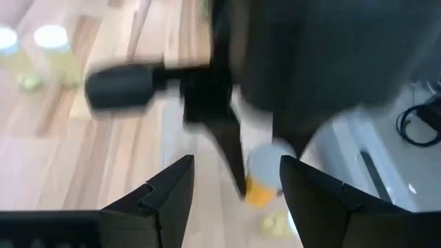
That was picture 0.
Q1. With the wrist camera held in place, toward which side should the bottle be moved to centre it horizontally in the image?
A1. Right

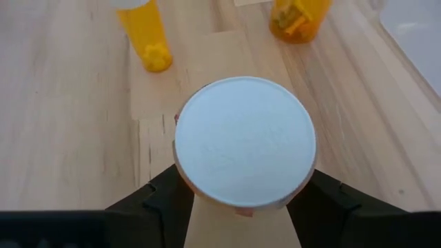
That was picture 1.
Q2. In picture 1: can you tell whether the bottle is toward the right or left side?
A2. Right

